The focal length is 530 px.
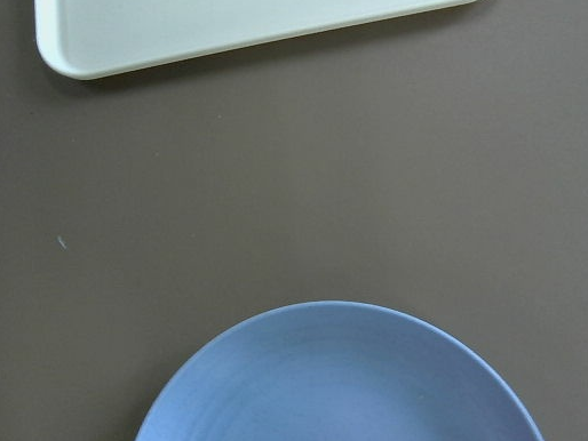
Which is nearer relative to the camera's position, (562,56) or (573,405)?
(573,405)

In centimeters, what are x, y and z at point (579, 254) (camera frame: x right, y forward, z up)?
(15.7, 28.6, -1.9)

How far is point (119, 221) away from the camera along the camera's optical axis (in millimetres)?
330

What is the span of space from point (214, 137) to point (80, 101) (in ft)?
0.31

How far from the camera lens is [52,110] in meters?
0.35

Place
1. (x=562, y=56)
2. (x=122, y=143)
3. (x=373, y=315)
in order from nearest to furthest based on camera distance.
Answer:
(x=373, y=315)
(x=562, y=56)
(x=122, y=143)

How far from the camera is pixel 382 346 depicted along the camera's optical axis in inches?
10.91

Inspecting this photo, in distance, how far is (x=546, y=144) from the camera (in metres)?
0.30

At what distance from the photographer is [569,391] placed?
10.87 inches

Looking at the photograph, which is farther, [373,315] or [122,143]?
[122,143]

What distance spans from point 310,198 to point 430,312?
0.10 m

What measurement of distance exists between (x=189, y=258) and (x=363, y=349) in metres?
0.12

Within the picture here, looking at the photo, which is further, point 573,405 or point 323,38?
point 323,38

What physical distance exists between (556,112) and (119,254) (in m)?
0.27

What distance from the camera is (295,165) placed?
31.9cm

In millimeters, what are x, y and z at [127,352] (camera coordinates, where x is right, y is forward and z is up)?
(-99, 316, -78)

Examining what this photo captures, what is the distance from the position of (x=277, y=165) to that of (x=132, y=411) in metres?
0.17

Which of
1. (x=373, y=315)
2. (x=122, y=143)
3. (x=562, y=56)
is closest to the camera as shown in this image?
(x=373, y=315)

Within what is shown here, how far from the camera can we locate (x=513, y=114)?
0.30 meters

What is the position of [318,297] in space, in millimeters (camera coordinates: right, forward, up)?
(14, 304, -44)

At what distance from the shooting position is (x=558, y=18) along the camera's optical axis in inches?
12.17

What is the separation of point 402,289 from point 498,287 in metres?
0.05

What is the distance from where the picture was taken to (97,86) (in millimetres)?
348
